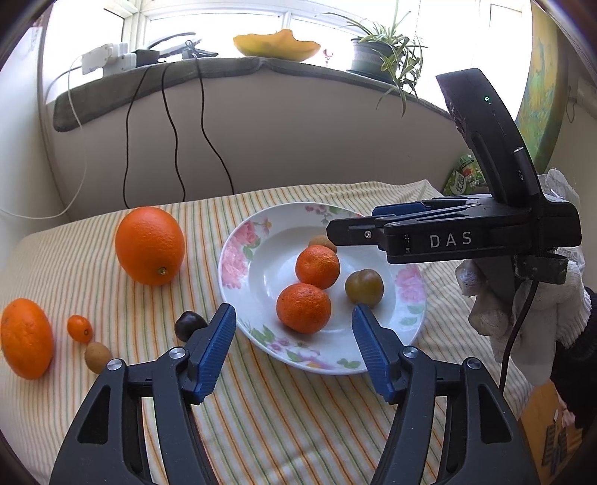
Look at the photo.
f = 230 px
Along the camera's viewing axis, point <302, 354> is 130 mm out.
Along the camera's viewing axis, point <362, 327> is 97 mm out.
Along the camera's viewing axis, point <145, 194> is 371 mm out.
